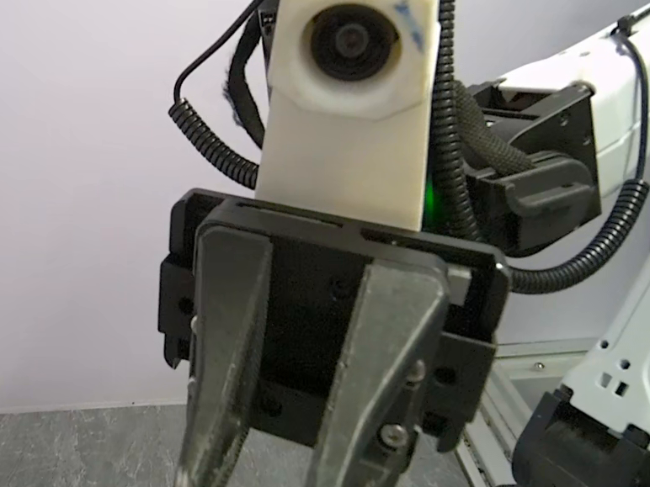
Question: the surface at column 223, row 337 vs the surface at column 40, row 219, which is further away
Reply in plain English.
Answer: Looks like the surface at column 40, row 219.

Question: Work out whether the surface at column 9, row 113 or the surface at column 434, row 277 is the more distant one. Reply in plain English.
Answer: The surface at column 9, row 113 sits farther back.

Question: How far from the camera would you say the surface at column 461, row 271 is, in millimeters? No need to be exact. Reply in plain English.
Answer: The camera is 178 mm from the surface at column 461, row 271.

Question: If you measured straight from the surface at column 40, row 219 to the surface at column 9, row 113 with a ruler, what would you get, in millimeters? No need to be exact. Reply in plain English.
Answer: 124 mm or so.

